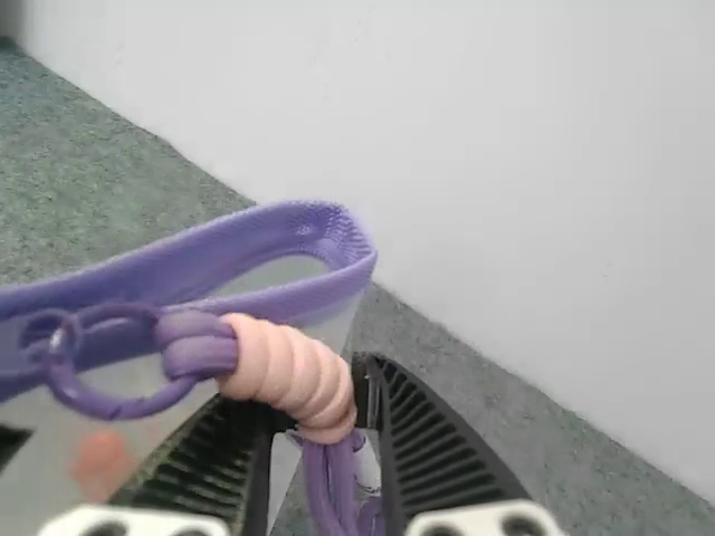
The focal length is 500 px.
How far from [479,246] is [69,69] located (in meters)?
0.418

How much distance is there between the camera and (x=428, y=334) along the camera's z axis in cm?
44.4

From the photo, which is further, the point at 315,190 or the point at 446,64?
the point at 315,190

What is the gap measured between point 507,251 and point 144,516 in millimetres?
389

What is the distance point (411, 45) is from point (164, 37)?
0.218m

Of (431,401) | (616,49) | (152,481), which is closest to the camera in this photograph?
(152,481)

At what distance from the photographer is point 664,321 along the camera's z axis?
16.26 inches

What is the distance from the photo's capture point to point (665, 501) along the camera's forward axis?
16.90 inches

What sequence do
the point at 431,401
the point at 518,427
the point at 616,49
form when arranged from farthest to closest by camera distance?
the point at 518,427 > the point at 616,49 > the point at 431,401

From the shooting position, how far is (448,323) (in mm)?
465

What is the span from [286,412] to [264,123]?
0.382 m

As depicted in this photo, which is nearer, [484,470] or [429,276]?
[484,470]

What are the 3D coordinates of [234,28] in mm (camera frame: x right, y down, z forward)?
(-109, -196, 411)

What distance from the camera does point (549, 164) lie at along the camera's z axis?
383mm

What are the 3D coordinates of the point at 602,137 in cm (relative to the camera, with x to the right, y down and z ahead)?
(16.8, -9.4, 36.3)

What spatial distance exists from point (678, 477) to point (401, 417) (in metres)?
0.476

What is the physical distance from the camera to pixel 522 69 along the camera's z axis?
359 mm

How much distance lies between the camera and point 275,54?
0.410 meters

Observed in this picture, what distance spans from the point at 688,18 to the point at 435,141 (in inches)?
7.11

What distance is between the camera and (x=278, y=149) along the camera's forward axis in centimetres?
45.1

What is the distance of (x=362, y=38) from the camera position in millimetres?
382

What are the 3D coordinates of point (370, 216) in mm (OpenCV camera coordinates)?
(2, -48, 454)
